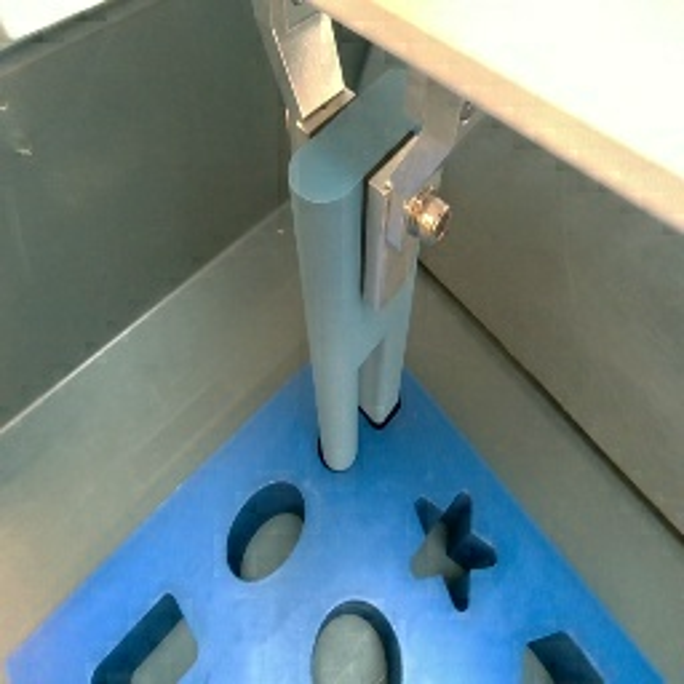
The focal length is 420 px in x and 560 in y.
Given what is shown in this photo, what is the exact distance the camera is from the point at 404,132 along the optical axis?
0.408 ft

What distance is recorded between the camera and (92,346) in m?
0.317

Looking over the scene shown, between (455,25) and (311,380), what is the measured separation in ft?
0.664

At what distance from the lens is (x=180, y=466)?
287mm

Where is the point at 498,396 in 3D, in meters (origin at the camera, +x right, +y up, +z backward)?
(0.126, -0.032, -0.319)

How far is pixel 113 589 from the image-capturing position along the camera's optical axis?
209 mm

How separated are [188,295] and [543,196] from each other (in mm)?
283

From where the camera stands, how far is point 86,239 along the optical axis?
0.939 feet

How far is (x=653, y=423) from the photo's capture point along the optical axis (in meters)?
0.279

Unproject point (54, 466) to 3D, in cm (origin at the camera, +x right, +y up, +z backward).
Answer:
(-19.2, -6.4, -28.3)

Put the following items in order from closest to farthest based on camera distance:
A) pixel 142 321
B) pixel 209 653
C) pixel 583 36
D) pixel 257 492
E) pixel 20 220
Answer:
pixel 583 36
pixel 209 653
pixel 257 492
pixel 20 220
pixel 142 321

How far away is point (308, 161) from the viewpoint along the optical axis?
4.80 inches

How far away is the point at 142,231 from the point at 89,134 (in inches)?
2.42

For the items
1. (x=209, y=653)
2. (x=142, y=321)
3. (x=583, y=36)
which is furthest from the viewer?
(x=142, y=321)

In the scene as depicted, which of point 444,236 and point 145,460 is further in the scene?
point 444,236

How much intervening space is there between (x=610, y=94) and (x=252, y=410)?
0.272 meters

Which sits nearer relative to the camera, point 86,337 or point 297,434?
point 297,434

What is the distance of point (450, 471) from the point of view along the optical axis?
24.2cm

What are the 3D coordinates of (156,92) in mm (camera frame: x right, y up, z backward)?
(-120, 126, -279)

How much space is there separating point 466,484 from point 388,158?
0.166m

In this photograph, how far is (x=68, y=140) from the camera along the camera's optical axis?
0.841ft

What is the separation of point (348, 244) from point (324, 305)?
23 mm

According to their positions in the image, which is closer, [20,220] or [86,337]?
[20,220]
